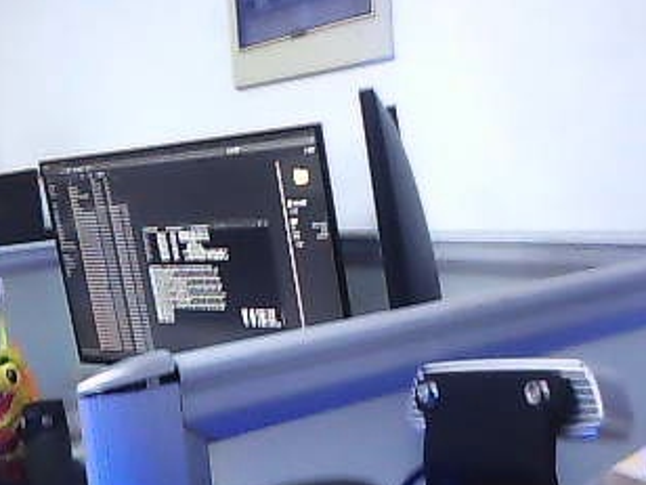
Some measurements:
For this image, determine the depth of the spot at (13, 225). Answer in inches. 92
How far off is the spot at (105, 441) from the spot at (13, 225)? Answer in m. 1.97
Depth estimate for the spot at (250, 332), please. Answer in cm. 138
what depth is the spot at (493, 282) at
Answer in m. 1.15
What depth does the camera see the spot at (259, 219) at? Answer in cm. 133
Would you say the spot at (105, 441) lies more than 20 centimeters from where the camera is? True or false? true
